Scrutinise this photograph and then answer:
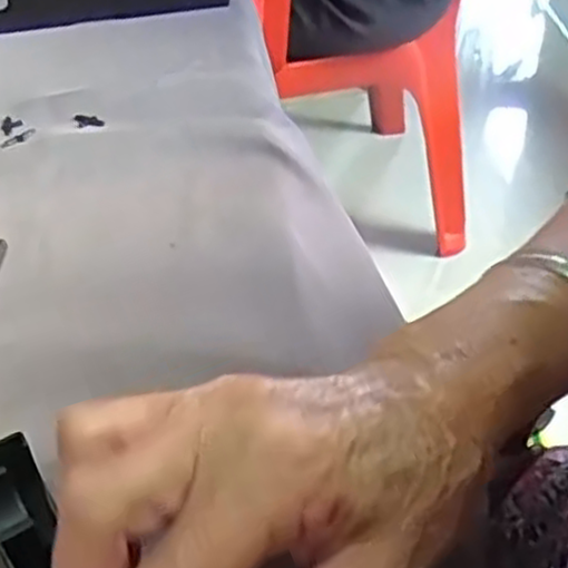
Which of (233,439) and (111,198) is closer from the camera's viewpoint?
(233,439)

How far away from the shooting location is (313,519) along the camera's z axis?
21.1 cm

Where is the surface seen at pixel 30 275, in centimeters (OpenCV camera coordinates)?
(-12.2, -0.4, 38.7)

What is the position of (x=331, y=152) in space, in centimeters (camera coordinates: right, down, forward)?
(8.2, -23.8, 150.8)

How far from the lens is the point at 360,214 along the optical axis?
4.368ft

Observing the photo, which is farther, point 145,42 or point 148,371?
point 145,42

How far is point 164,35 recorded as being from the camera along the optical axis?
601 millimetres

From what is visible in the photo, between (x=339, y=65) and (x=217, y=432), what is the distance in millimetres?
845

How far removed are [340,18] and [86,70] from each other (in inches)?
17.81

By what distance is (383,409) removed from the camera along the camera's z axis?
233mm

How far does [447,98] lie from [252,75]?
645mm

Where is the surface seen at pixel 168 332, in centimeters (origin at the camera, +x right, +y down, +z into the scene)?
(-5.1, 2.1, 35.8)

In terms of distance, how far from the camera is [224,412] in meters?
0.224

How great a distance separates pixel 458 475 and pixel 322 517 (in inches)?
1.75

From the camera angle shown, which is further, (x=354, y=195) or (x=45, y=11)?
(x=354, y=195)

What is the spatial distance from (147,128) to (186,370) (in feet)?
0.625

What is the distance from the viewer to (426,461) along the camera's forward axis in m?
0.229

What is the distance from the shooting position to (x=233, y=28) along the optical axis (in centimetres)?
61.9

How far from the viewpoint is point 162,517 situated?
212 millimetres

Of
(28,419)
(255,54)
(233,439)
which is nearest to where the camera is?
(233,439)

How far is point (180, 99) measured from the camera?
0.503 m

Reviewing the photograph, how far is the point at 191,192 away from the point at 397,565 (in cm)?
26.3

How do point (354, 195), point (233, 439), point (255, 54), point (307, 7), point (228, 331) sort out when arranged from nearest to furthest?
point (233, 439) < point (228, 331) < point (255, 54) < point (307, 7) < point (354, 195)
